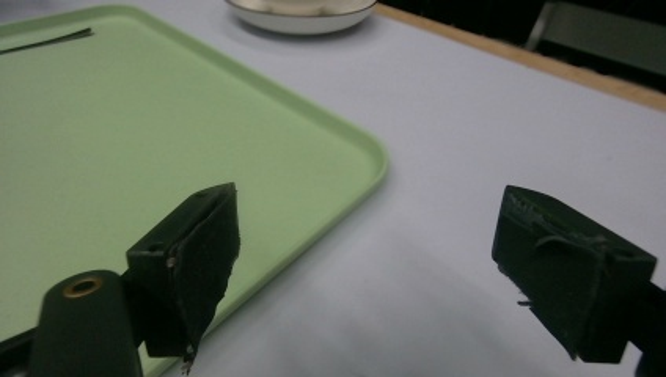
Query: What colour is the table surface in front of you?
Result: The table surface is a pale greyish white.
Query: How far away from the viewer does pixel column 415, row 248 sit, in millimeters? Reply in plain English.
Result: The distance between the lens and pixel column 415, row 248 is 186 millimetres.
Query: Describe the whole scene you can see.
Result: My two dark gripper fingers are open above a pale table. A light green tray with a raised rim lies on the left, with a thin dark item on it near the top-left corner. Part of a whitish dish with a dark rim shows at the top, and the background beyond the table's wooden edge is dark.
Query: Nearer to camera: pixel column 228, row 88, or pixel column 437, row 329? Reply in plain English.
Result: Of pixel column 437, row 329 and pixel column 228, row 88, the one nearer the lens is pixel column 437, row 329.
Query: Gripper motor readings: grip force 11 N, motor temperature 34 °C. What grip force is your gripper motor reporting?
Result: 11 N
Query: Work out whether the point near column 47, row 41 or pixel column 231, row 18 is the more distant one. Reply in plain English.
Result: Between pixel column 231, row 18 and the point near column 47, row 41, the one that lies farther from the camera is pixel column 231, row 18.
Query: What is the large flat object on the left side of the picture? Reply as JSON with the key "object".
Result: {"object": "tray"}
